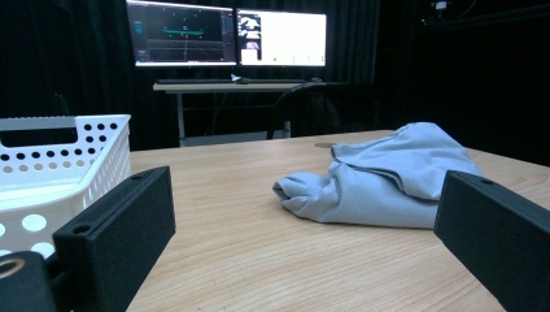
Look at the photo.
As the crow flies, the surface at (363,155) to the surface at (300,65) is 1.803 metres.
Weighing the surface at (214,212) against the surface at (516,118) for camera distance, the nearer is the surface at (214,212).
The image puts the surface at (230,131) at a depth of 2.166 metres.
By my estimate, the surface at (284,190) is 0.285 metres from the camera.
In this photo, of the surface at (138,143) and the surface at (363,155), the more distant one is the surface at (138,143).
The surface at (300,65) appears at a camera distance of 2.017 metres.
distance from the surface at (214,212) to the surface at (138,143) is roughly 2.027 metres
